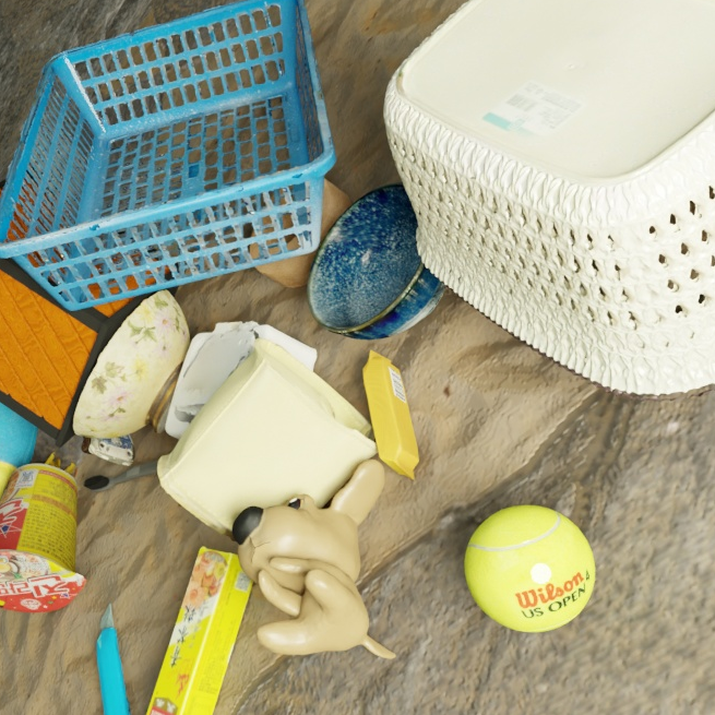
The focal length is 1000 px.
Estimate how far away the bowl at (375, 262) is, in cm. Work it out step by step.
Edge pixels: (358, 198), (410, 328)
Physical size ≈ 9.7 cm
Size in pixels = √((410 - 358)² + (328 - 198)²) = 140 px
Distance from the camera = focal length × physical size / size in pixels = 1000 × 9.7 / 140 = 69.3 cm
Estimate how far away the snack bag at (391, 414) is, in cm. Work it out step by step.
Edge pixels: (375, 351), (403, 475)
Physical size ≈ 8.6 cm
Size in pixels = √((403 - 375)² + (475 - 351)²) = 127 px
Distance from the camera = focal length × physical size / size in pixels = 1000 × 8.6 / 127 = 67.7 cm
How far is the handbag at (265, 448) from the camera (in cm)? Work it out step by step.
Edge pixels: (325, 382), (207, 526)
Physical size ≈ 12.9 cm
Size in pixels = √((325 - 207)² + (526 - 382)²) = 186 px
Distance from the camera = focal length × physical size / size in pixels = 1000 × 12.9 / 186 = 69.4 cm
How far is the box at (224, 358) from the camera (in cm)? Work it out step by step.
Edge pixels: (158, 429), (315, 349)
Physical size ≈ 13.8 cm
Size in pixels = √((315 - 158)² + (429 - 349)²) = 176 px
Distance from the camera = focal length × physical size / size in pixels = 1000 × 13.8 / 176 = 78.4 cm
